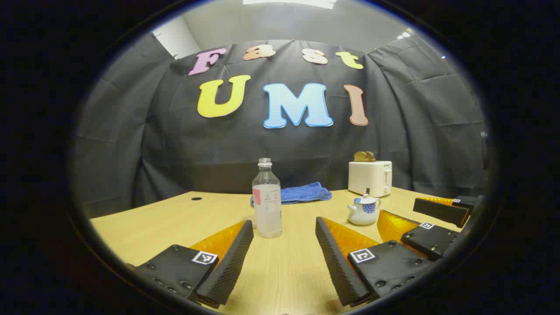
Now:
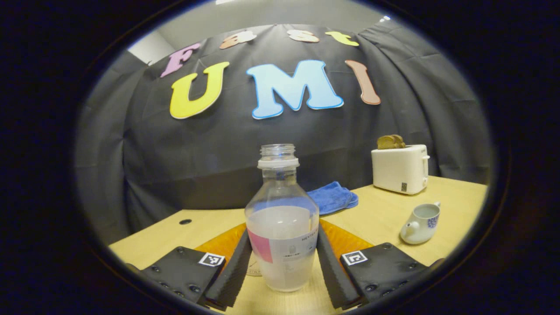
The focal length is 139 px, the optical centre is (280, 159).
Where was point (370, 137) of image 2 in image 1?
[352, 151]
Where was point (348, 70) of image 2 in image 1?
[345, 94]
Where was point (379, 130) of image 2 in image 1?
[361, 146]
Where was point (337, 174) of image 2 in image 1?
[321, 177]
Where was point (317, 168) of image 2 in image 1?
[304, 169]
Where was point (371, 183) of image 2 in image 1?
[346, 187]
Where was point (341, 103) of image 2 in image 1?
[331, 123]
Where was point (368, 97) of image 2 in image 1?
[356, 119]
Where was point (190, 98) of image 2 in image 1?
[216, 101]
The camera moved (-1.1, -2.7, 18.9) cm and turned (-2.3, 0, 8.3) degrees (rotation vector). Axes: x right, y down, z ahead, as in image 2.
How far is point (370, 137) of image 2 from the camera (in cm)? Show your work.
Match in image 1: (352, 151)
Lens distortion: too large to triangulate
Estimated depth ≈ 50.5 cm
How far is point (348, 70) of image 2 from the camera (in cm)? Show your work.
Match in image 1: (345, 94)
Lens distortion: too large to triangulate
Estimated depth ≈ 50.1 cm
